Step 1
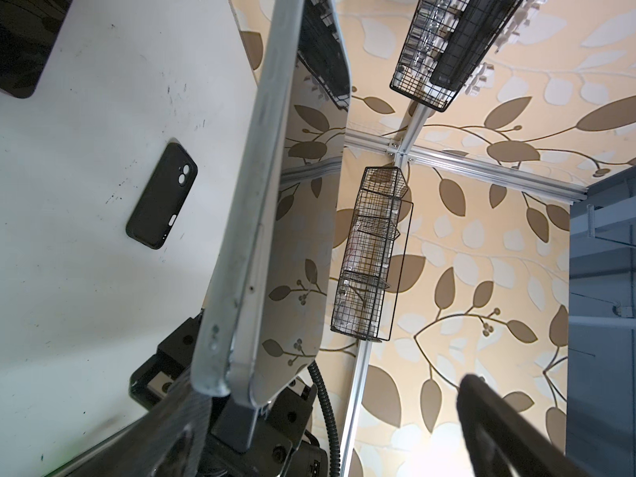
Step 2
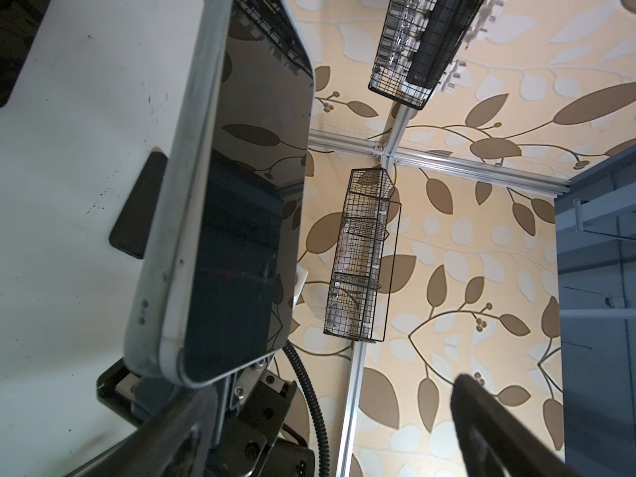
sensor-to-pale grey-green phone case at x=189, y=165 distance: 8 centimetres
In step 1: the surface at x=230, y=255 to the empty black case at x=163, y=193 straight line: 42 centimetres
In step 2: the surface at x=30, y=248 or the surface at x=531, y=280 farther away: the surface at x=531, y=280
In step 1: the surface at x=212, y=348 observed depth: 8 centimetres
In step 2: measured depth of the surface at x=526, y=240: 73 centimetres
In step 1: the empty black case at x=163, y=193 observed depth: 43 centimetres
